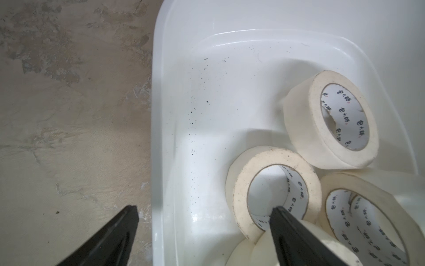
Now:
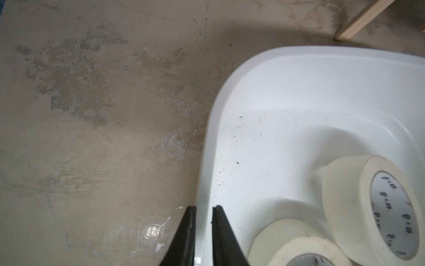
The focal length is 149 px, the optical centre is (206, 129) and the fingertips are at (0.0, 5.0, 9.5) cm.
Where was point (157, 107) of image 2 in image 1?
[125, 60]
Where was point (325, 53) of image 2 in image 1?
out of view
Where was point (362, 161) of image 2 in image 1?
[314, 75]
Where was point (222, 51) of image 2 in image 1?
out of view
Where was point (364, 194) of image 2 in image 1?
[314, 99]
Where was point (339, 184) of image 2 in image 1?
[295, 98]
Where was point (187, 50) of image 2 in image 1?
[147, 1]
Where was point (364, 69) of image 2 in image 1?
out of view
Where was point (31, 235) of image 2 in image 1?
[25, 188]
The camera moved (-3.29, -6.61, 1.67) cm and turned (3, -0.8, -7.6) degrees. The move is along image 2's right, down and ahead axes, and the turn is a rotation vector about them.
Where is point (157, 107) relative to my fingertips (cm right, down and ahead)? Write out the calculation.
Match in image 1: (125, 60)
Lens distortion: small
With the camera's turn undone = (125, 60) rotated by (-3, 0.8, 7.6) degrees = (139, 60)
Shift in y = 60 - 107 = -47 px
Pixels from centre = 60 - 129 = -69 px
Depth = (focal length * move down - pixels from centre * move ahead) / shift = (149 * (-6.61) - (-69) * 1.67) / (-47) = (-984.89 - (-115.23)) / (-47) = -869.66 / (-47) = 18.5 cm
Right of the camera: about -6.0 cm
Down from the camera: about -2.5 cm
Offset = (right, down, depth) - fingertips = (-6.0, -2.5, 18.5) - (0.0, 5.0, 9.5) = (-6.0, -7.5, 9.0) cm
If I closed now, would that point be between the fingertips? no
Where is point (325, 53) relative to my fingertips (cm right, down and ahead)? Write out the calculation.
Match in image 1: out of view, so can't triangulate
Estimated depth: about 12.2 cm
Right of the camera: about 9.8 cm
Down from the camera: about -5.8 cm
Offset = (right, down, depth) - fingertips = (9.8, -5.8, 12.2) - (0.0, 5.0, 9.5) = (9.8, -10.8, 2.7) cm
If I closed now, would that point be between the fingertips? no
